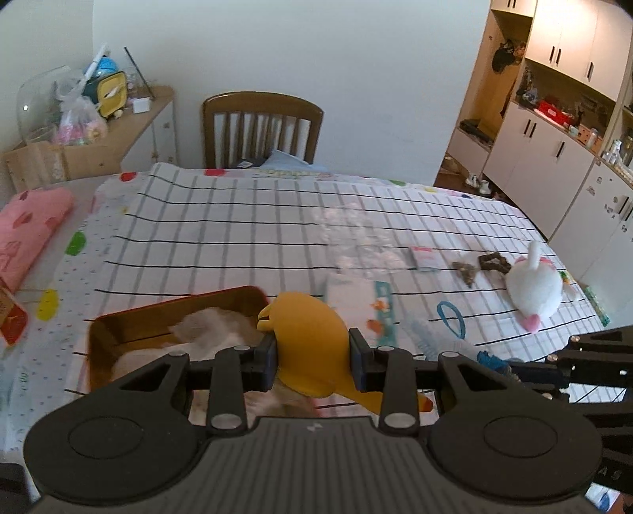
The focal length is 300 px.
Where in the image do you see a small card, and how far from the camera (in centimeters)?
(423, 257), 44.4 centimeters

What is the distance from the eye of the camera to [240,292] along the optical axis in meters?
0.283

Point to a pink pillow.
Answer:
(28,233)

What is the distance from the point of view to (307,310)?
142mm

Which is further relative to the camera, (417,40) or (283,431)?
(417,40)

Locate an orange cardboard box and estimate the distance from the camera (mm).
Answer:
(118, 320), 236 mm

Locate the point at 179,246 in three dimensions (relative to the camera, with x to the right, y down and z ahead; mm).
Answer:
(-191, -24, 390)

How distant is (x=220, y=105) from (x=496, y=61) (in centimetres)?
298.5

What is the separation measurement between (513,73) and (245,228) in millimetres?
3222

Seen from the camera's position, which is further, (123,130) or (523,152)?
(523,152)

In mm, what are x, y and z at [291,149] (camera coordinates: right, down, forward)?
(-85, -440, 1083)

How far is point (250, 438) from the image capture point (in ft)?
0.173

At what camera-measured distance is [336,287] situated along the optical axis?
355mm

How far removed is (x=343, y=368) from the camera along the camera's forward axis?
0.419 feet

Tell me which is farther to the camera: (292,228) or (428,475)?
(292,228)

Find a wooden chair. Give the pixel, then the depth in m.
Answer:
(260,126), 1.066 m

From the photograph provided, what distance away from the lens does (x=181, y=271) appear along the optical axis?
1.186 feet

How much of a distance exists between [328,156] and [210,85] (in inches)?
23.88

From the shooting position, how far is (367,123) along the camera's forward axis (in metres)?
1.187

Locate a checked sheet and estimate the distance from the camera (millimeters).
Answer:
[237,229], 433 millimeters

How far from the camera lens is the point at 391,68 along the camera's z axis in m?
1.009

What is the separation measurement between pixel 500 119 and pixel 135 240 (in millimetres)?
3181

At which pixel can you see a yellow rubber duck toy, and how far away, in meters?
(307, 340), 0.130 meters
